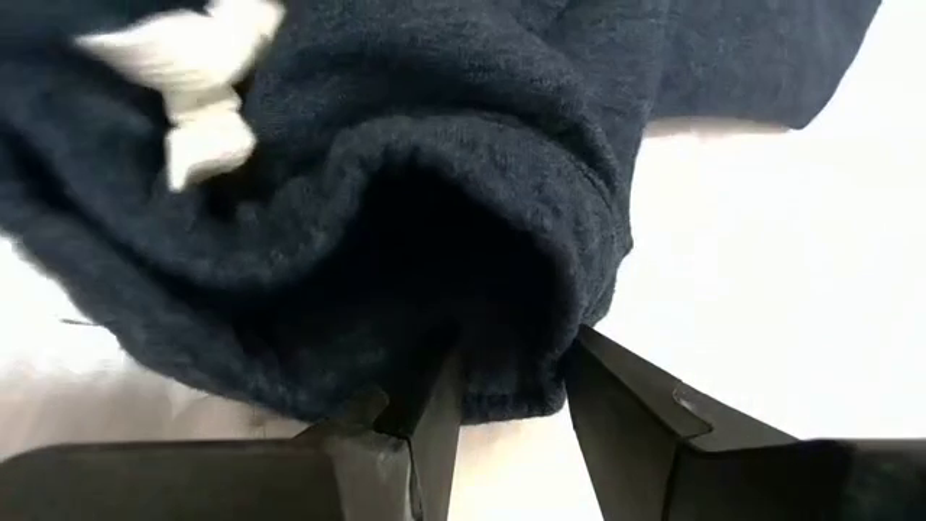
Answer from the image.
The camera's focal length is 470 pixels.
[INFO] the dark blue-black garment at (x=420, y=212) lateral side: Left.
